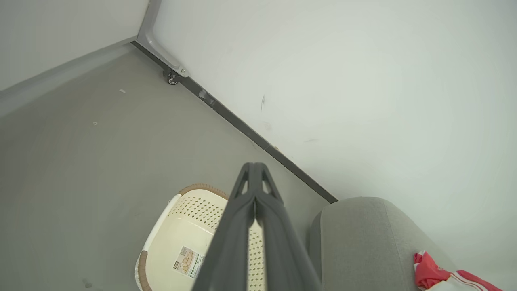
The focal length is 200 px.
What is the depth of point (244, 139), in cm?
90.6
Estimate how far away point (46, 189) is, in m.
0.401
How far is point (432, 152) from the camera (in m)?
0.781
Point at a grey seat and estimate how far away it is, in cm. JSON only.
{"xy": [366, 237], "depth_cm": 58.5}
